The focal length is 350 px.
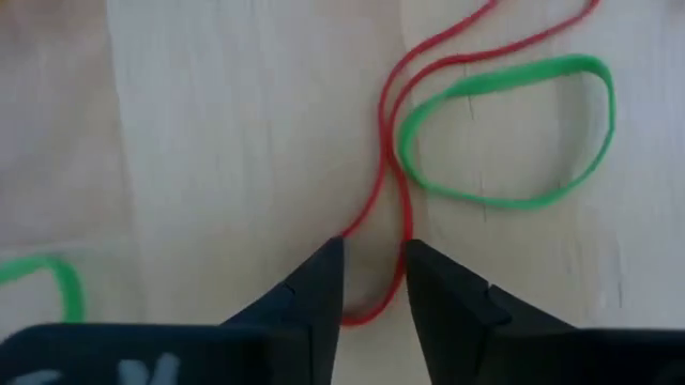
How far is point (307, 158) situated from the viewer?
0.11 m

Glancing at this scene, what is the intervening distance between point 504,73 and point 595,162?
0.04 metres

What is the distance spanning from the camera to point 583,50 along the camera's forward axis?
4.18 inches

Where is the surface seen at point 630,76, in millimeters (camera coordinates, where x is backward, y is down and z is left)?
(-106, -37, -88)

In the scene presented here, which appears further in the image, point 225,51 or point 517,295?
point 225,51

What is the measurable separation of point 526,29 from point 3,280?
17.9 centimetres

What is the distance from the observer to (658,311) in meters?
0.10

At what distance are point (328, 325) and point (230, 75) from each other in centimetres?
7.9

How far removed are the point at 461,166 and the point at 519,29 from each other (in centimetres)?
4.6

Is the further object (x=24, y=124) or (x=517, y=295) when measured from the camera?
(x=24, y=124)

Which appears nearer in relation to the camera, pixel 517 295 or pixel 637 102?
pixel 517 295

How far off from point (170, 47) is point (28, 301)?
3.55 inches

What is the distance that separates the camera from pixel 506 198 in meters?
0.11

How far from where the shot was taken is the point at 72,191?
107mm

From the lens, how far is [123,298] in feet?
0.35

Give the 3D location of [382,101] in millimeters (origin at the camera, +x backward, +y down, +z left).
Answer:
(-106, -29, -11)

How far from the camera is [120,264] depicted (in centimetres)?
10.6

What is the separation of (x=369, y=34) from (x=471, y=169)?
0.171 feet

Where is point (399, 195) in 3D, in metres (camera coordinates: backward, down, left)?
(-0.106, 0.000, -0.016)

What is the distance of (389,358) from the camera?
0.10 m

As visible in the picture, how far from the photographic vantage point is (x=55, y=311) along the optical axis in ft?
0.35
